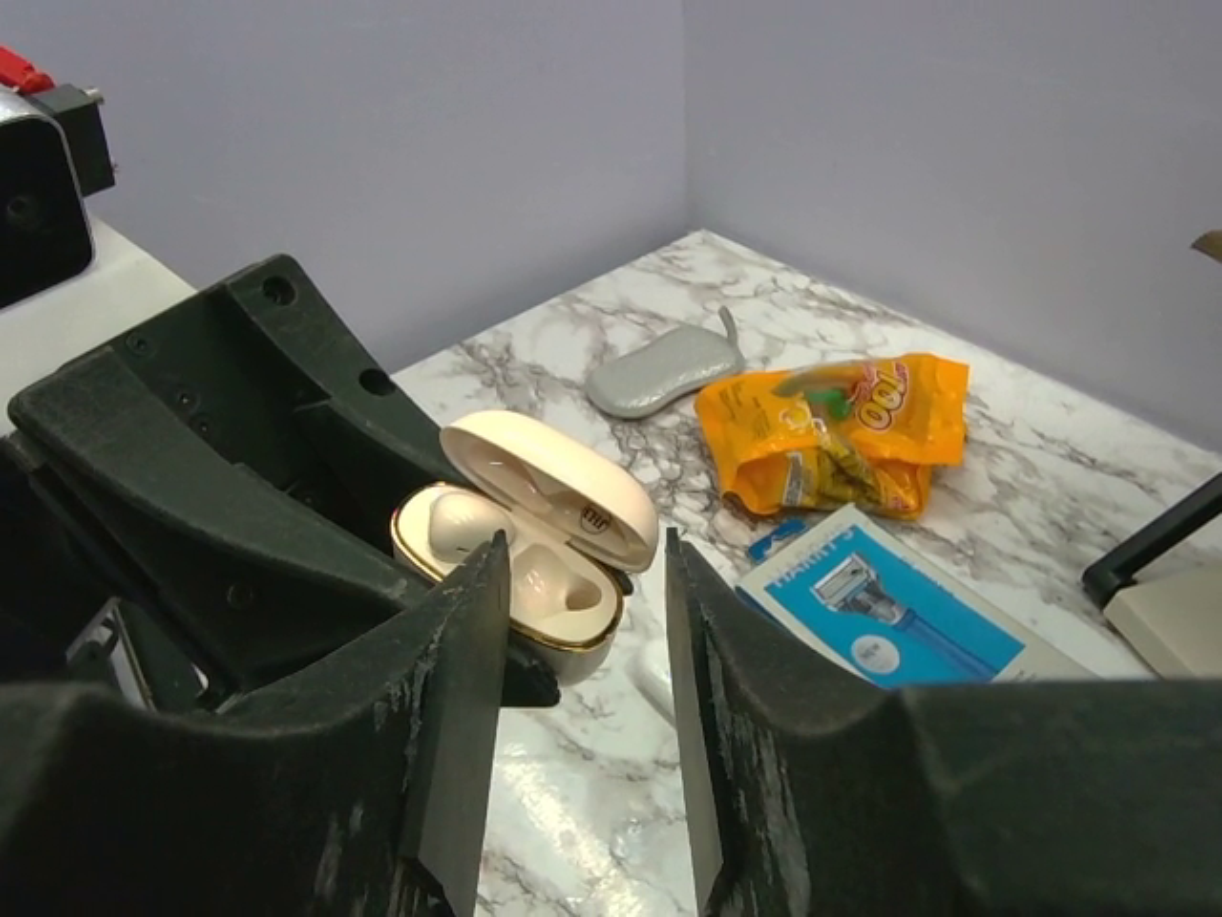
Q: Please tell me the depth of the charging case as seen from the camera.
Options: 109 mm | 156 mm
A: 156 mm
Q: Work out how far the charging case located at (579, 511) is from the lid located at (524, 463).
Options: 34 mm | 15 mm | 74 mm
A: 15 mm
Q: Measure longest side of the lid.
Options: 83 mm | 140 mm | 49 mm
A: 49 mm
